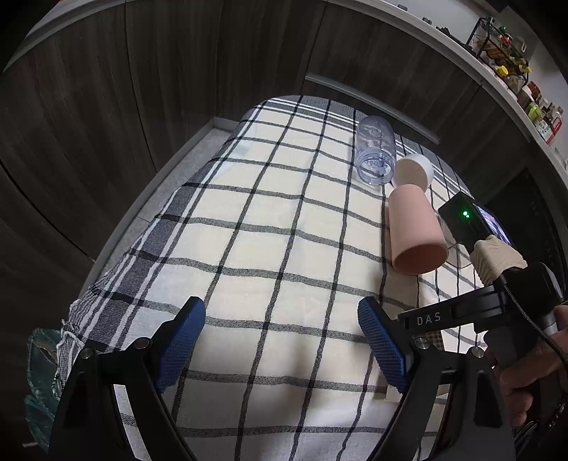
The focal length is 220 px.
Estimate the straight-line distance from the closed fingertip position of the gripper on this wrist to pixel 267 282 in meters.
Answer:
0.09

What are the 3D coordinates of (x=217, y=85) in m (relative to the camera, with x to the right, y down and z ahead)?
(-0.288, -0.701, 0.765)

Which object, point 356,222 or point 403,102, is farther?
point 403,102

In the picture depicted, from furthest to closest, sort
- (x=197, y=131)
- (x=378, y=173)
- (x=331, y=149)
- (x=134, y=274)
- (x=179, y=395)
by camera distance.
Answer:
(x=197, y=131) → (x=331, y=149) → (x=378, y=173) → (x=134, y=274) → (x=179, y=395)

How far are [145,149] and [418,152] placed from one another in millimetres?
809

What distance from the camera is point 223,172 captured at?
0.27 m

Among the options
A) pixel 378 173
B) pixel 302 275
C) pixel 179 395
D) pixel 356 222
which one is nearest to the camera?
pixel 179 395

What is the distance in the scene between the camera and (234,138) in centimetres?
30.6

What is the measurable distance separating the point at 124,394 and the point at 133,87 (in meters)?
0.68

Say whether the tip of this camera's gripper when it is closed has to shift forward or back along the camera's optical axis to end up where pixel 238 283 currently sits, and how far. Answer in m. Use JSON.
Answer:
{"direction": "forward", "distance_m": 0.075}

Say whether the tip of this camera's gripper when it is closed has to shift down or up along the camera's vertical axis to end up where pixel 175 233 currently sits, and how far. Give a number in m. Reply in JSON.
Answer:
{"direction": "up", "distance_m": 0.044}

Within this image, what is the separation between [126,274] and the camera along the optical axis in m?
0.17

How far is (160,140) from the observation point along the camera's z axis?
63.9 cm

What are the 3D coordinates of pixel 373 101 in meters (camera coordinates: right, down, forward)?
(0.343, -0.526, 0.645)

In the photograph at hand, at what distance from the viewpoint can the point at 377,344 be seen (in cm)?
8.4

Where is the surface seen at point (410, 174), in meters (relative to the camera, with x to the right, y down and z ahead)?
(0.203, -0.106, 0.291)

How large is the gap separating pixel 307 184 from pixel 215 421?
29.1cm

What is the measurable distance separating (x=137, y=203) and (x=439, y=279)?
88.9cm

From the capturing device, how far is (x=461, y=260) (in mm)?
291

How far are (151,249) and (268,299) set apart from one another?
129 mm

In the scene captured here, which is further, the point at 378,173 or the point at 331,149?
the point at 331,149

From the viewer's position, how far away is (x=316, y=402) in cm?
16.6

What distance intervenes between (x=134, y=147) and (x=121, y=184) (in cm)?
12.4

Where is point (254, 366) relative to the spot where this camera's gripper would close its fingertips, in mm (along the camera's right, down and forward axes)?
(-24, 77, 39)

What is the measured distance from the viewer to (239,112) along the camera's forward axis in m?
0.88

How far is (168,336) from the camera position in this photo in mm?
75

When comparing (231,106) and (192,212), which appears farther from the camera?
(231,106)
